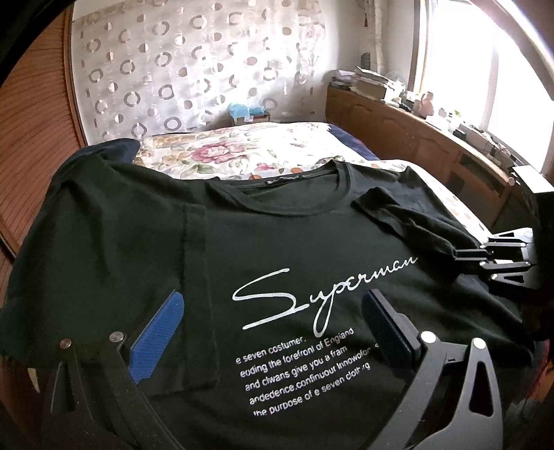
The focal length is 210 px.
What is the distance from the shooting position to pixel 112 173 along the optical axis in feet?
0.53

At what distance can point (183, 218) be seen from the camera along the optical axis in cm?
19.7

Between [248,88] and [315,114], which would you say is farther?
[315,114]

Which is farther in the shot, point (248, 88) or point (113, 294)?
point (248, 88)

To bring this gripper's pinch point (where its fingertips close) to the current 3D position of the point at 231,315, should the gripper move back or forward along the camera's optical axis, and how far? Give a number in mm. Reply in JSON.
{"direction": "forward", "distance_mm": 21}

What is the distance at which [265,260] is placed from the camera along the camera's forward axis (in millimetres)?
191

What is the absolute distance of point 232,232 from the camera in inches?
8.17

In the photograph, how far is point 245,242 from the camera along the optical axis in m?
0.20

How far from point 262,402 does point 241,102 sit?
2029mm

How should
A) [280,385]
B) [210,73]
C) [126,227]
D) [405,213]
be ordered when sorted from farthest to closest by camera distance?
[210,73]
[405,213]
[126,227]
[280,385]

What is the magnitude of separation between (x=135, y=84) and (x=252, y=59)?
40.05 inches

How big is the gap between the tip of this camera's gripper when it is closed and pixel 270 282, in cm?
4.6

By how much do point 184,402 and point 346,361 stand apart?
11.4 centimetres

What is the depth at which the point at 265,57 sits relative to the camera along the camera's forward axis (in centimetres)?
140.1

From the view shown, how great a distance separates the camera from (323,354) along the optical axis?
13.2 cm

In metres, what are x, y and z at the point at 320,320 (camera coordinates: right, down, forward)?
(0.037, 0.068, 0.152)

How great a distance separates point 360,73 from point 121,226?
1955mm

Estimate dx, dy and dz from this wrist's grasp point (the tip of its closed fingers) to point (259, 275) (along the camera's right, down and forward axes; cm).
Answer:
(-1.0, 0.2, 4.9)

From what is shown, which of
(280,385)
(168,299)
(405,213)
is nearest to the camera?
(168,299)

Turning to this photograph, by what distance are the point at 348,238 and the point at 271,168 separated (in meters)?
0.68

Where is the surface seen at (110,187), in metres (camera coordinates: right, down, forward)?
(-0.153, -0.043, 0.156)

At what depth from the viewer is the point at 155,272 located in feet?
0.48

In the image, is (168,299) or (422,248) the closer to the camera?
(168,299)

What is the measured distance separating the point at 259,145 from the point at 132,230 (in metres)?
0.95

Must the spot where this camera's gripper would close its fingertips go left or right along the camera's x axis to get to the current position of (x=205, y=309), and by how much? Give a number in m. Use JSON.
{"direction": "left", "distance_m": 0.050}

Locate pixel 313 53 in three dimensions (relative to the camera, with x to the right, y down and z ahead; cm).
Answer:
(39.3, -167.9, 144.4)

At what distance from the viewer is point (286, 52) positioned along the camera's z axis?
1395mm
